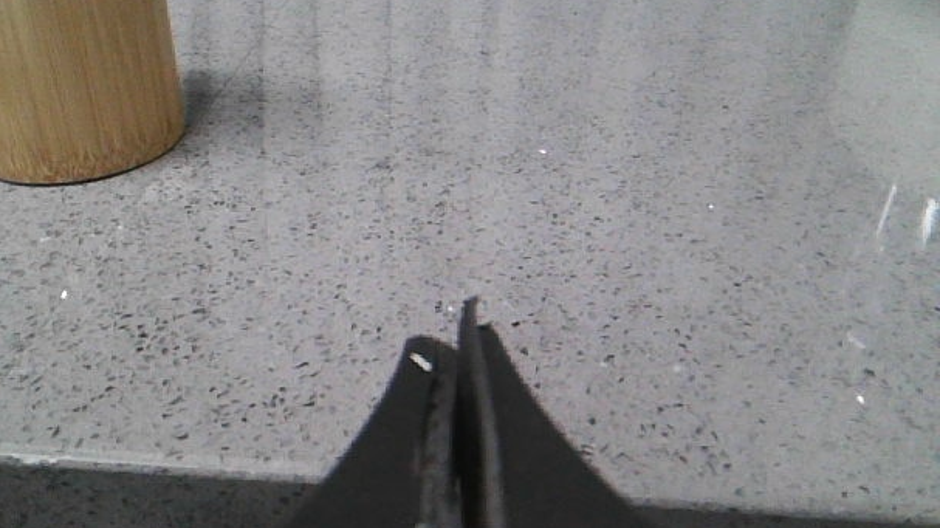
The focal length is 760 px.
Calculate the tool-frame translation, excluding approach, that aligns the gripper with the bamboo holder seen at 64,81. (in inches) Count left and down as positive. [+5.2, -0.4]
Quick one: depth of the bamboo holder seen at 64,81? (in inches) 10.4
